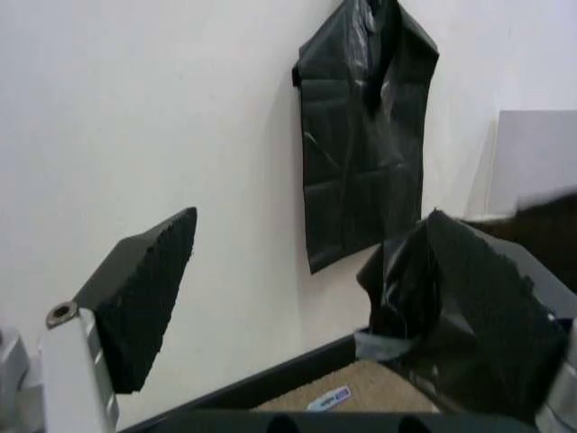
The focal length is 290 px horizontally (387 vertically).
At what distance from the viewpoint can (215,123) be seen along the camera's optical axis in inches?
17.61

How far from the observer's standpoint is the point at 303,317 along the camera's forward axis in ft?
1.93

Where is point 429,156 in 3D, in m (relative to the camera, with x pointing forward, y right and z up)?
(0.661, 0.321, 0.110)

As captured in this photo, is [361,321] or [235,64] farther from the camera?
[361,321]

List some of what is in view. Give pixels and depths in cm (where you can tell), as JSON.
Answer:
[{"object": "crinkled garbage bag", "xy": [469, 316]}, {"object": "hanging bag", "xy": [361, 135], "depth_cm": 52.2}]

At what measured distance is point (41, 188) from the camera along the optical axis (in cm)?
36.7

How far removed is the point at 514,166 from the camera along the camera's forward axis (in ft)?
2.31

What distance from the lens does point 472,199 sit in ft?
2.47

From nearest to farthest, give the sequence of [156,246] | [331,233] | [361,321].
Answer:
[156,246], [331,233], [361,321]

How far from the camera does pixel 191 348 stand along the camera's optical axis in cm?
49.4

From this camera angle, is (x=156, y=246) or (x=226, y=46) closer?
(x=156, y=246)

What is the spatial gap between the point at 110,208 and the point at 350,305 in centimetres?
47.3

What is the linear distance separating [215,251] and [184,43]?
239 millimetres

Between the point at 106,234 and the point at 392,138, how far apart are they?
0.50m

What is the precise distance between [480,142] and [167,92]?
725mm

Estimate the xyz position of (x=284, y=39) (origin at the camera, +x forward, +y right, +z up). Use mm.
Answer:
(471, -6, 222)

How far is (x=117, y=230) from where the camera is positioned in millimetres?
414

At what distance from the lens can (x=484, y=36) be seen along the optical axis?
0.66 m
